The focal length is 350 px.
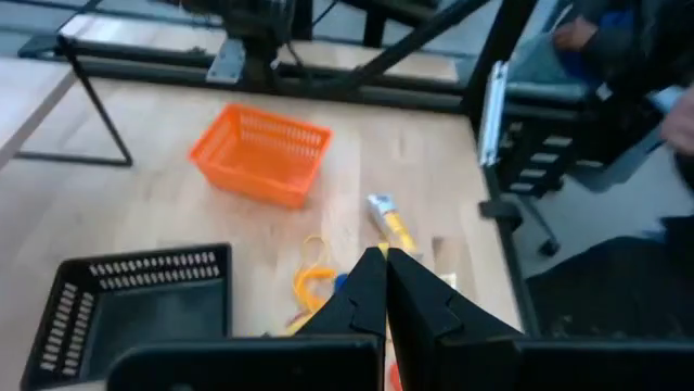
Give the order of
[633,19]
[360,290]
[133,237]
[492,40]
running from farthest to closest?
[633,19], [492,40], [133,237], [360,290]

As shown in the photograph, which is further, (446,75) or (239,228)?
(446,75)

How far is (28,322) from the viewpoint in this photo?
0.345m

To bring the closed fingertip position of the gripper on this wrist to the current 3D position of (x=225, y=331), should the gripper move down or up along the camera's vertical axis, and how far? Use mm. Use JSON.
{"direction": "down", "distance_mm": 114}

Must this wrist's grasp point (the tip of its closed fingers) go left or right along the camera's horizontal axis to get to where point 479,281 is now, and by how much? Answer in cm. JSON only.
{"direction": "right", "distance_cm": 14.7}

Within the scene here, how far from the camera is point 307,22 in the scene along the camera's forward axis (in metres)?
0.708

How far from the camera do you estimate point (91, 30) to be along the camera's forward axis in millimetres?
650

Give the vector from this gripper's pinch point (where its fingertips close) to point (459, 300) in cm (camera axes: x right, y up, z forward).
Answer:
(1.2, -0.2, -3.8)

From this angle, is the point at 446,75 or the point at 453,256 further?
the point at 446,75

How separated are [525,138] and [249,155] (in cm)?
48.2

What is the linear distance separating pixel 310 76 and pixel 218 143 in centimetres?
23.6

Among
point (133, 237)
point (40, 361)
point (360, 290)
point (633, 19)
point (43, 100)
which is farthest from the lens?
point (633, 19)

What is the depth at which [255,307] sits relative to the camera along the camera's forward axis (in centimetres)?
37.7

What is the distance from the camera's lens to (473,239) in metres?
0.461

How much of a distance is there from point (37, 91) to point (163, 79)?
0.260m

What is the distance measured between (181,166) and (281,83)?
21.5cm

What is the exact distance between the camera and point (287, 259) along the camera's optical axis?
41.6 cm

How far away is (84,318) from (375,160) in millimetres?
393

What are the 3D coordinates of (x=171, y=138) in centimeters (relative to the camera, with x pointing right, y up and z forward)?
(-26.1, 8.9, 51.4)

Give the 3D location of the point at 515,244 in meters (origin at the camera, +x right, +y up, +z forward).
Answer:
(0.219, -0.060, 0.461)

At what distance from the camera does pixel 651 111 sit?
22.99 inches

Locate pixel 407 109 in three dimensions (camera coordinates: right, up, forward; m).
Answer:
(0.100, 0.156, 0.611)

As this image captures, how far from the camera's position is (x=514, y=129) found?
632 millimetres

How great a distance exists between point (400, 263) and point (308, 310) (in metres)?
0.312

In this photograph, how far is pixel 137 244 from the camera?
407 mm

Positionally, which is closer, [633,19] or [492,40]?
[492,40]

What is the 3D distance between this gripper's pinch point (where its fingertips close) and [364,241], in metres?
0.334
